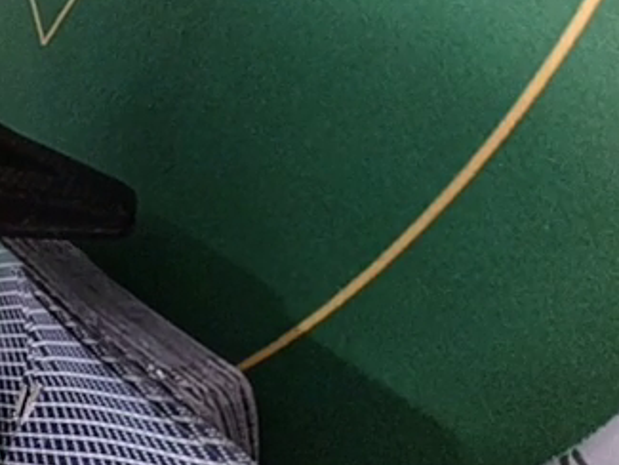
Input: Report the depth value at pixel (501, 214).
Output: 8.2 centimetres
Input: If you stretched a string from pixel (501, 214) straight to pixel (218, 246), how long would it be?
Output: 5.4 centimetres
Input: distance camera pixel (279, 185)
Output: 10.6 centimetres
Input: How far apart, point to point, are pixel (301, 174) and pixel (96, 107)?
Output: 6.3 centimetres
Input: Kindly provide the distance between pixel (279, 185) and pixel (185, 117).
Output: 2.7 centimetres
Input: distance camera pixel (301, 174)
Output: 10.3 centimetres
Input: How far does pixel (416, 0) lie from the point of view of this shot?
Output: 8.8 centimetres
